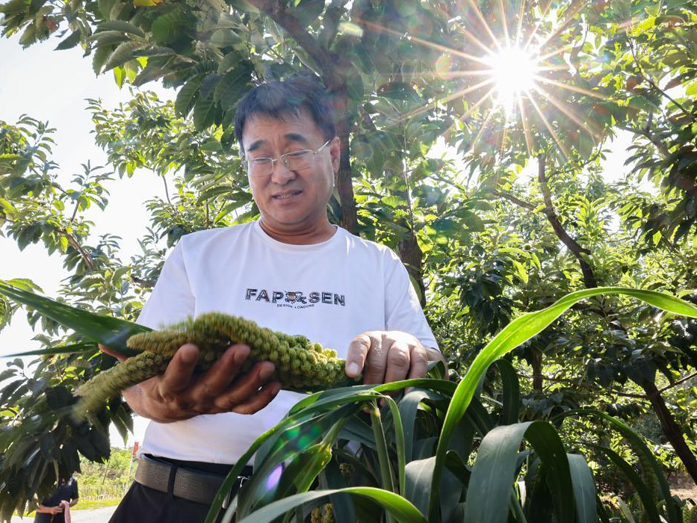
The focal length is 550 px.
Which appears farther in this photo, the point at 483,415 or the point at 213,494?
the point at 213,494

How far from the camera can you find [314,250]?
5.71 ft

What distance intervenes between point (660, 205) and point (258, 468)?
3.54 metres

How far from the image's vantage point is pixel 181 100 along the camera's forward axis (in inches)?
98.6

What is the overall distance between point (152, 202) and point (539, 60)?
14.4 ft

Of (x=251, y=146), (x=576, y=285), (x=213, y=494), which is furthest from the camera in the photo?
(x=576, y=285)

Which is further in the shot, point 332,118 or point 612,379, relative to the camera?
point 612,379

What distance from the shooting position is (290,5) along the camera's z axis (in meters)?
2.25

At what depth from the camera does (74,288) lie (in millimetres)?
4918

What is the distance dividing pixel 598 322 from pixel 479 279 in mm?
1073

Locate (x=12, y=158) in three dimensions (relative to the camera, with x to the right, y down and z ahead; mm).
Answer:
(-1666, -521, 2946)

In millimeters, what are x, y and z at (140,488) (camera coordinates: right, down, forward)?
(-582, 643, 1659)

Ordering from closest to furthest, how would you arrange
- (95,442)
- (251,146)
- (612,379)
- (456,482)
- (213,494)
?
(456,482)
(213,494)
(251,146)
(95,442)
(612,379)

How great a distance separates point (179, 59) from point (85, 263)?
328 cm

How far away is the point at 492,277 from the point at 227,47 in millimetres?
1958

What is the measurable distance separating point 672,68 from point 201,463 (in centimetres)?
282

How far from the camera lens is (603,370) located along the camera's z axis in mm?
3180

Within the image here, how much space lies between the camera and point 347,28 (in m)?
2.27

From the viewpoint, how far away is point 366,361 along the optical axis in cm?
87

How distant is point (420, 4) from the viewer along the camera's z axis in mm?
2398

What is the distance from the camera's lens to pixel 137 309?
4.03 metres

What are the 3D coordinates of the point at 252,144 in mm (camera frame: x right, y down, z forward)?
(-300, -374, 1794)

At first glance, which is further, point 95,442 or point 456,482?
point 95,442
